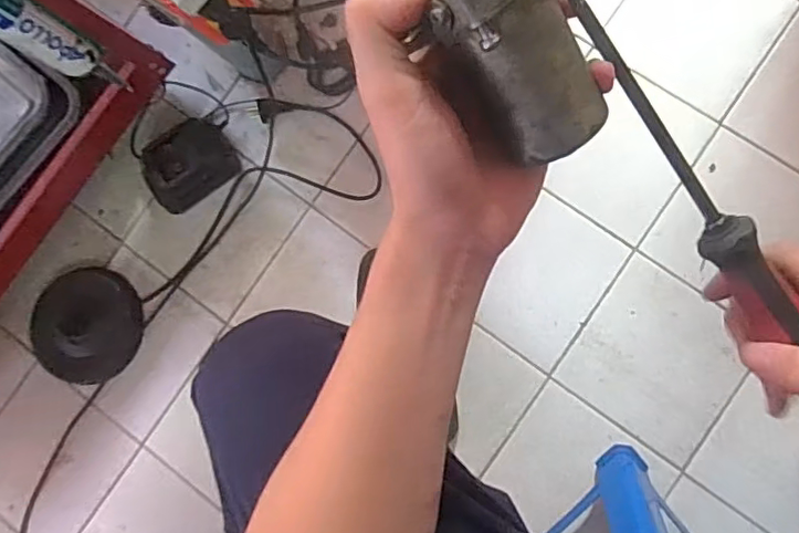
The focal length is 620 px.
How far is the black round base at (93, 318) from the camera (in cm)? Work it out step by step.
Edges: (86, 265), (86, 385)
Real size ~ 16.8 cm
Size in pixels = 385 - 265 = 120 px
Distance = focal length * real size / size in pixels = 620 * 16.8 / 120 = 86.8 cm
